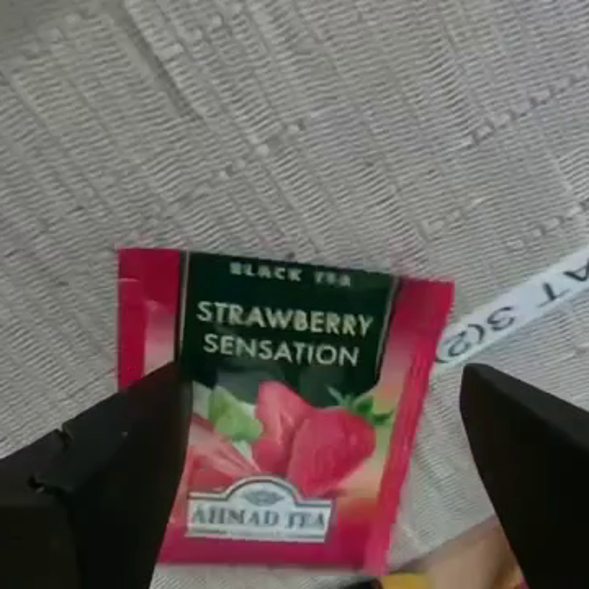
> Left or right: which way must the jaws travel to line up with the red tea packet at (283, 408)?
Left
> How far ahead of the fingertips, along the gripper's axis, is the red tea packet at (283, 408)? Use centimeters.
0.6 cm
